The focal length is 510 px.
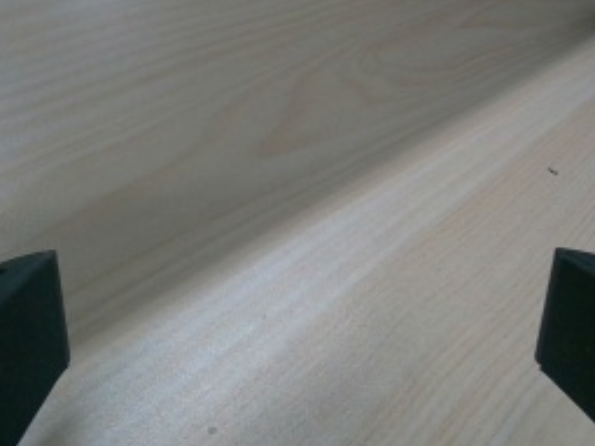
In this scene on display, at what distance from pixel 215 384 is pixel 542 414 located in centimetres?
9.7

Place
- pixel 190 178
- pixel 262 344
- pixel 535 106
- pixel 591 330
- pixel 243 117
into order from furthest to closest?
pixel 535 106, pixel 243 117, pixel 190 178, pixel 262 344, pixel 591 330

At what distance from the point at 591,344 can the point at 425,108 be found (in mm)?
175

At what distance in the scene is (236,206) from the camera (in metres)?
0.18

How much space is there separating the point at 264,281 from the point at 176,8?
0.16 m

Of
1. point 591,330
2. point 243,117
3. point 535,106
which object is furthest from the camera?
point 535,106

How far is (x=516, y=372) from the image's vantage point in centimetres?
16.1

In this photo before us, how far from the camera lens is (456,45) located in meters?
0.29

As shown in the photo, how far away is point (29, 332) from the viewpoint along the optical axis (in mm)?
76

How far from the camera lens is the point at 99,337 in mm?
134

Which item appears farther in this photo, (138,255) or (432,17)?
(432,17)

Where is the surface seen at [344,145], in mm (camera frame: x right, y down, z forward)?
(19, -32, 211)

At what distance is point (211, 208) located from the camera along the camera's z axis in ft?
0.57

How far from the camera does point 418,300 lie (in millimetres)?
170

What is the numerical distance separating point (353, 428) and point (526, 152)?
6.39 inches

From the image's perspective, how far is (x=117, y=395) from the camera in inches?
4.94

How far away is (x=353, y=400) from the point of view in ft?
0.46

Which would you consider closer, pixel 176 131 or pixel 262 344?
pixel 262 344

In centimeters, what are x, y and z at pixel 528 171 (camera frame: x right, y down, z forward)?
(10.1, -2.3, 23.1)

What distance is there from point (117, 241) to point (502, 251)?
138 mm

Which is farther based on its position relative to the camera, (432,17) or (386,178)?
(432,17)

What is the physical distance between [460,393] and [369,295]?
3.9 centimetres

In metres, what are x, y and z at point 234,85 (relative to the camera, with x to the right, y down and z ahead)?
(-0.028, -0.060, 0.221)
